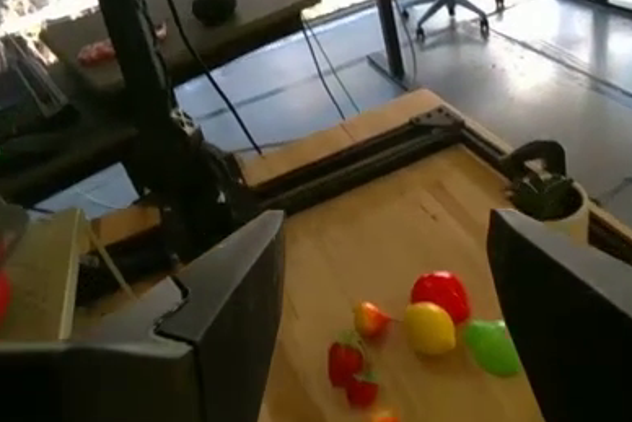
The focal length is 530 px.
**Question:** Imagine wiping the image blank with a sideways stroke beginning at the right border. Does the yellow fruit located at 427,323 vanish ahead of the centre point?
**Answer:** yes

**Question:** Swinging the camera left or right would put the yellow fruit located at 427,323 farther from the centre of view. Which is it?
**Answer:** left

